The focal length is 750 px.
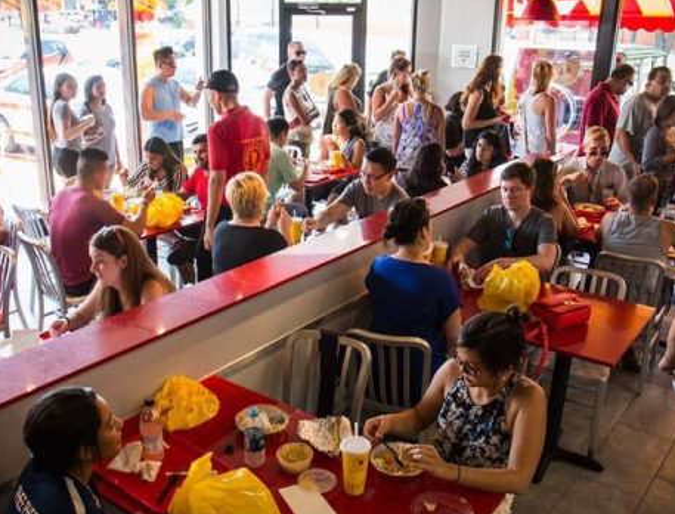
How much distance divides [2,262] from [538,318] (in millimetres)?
3026

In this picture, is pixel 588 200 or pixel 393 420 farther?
pixel 588 200

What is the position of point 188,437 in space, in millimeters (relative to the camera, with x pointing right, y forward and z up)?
(-530, 2636, -643)

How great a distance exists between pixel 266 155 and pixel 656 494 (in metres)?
3.22

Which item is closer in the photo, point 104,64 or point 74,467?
point 74,467

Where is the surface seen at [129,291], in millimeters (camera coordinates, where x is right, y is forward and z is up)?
(-941, 3359, -157)

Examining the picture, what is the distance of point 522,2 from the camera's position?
31.2ft

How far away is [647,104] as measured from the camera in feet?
23.6

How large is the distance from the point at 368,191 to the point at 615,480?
7.46 ft

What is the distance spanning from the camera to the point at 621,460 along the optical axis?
13.3 ft

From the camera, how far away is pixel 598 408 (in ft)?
12.9

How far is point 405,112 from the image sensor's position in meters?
6.96

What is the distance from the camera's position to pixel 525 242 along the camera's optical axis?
4.45m

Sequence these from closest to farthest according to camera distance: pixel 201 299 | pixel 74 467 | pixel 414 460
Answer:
pixel 74 467 → pixel 414 460 → pixel 201 299

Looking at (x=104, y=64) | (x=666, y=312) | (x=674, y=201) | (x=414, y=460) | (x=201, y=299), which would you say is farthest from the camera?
(x=104, y=64)

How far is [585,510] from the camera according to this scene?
364cm

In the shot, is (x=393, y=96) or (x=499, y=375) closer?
(x=499, y=375)

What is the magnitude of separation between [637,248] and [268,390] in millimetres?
2574

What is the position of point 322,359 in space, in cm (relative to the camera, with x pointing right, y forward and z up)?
(-6, 316, -43)

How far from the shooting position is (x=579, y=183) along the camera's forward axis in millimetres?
5895

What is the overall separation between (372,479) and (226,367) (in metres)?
1.01

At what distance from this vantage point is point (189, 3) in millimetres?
9127

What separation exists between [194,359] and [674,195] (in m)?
5.27
